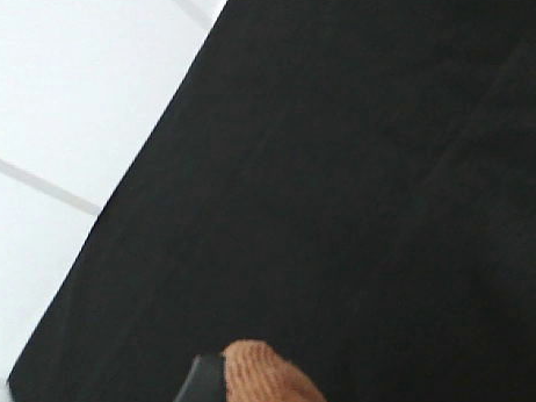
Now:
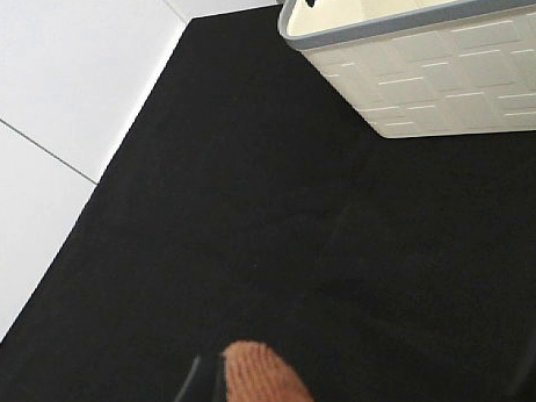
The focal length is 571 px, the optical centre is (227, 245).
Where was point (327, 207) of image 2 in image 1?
[491, 49]
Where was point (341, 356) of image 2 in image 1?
[494, 219]
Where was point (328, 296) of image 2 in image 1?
[483, 153]
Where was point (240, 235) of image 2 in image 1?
[375, 84]
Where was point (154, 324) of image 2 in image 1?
[270, 180]
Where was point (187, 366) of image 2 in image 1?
[306, 224]
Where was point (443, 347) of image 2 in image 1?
out of view
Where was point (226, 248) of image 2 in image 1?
[358, 99]
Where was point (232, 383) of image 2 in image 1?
on the gripper
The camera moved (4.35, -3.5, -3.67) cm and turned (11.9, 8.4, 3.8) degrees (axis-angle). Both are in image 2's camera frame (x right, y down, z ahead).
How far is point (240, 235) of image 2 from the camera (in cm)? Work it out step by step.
Match in image 1: (375, 84)
Lens distortion: small
Without the rotation = (375, 84) rotated by (-11.9, -8.4, -3.8) degrees = (278, 203)
Disparity in x = 278 − 240 = 38 px
Pixels from centre = 278 − 227 = 51 px
Depth = (focal length × move right − pixels from centre × move ahead) / disparity = (571 × 4.35 − 51 × (-3.67)) / 38 = (2483.85 − (-187.17)) / 38 = 2671.02 / 38 = 70.3 cm
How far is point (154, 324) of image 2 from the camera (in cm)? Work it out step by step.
Match in image 1: (270, 180)
Lens distortion: small
Without the rotation = (270, 180) rotated by (-11.9, -8.4, -3.8) degrees = (185, 299)
Disparity in x = 185 − 154 = 31 px
Pixels from centre = 185 − 227 = -42 px
Depth = (focal length × move right − pixels from centre × move ahead) / disparity = (571 × 4.35 − (-42) × (-3.67)) / 31 = (2483.85 − 154.14) / 31 = 2329.71 / 31 = 75.2 cm
